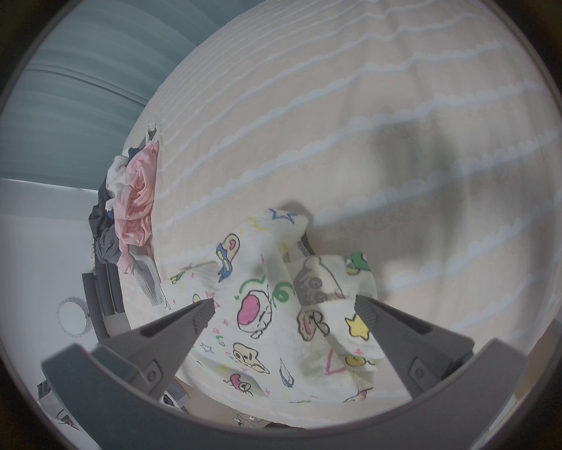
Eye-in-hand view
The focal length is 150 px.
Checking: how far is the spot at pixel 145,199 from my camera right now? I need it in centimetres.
30.5
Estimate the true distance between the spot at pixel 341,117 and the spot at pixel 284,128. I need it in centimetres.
7.0
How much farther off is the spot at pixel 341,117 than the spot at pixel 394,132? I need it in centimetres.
2.3
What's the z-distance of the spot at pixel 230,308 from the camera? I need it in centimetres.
12.7
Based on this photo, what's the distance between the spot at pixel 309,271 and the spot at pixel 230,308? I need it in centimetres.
8.2
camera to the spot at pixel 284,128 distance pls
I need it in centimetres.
16.9
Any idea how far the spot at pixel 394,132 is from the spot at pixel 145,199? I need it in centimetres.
49.9
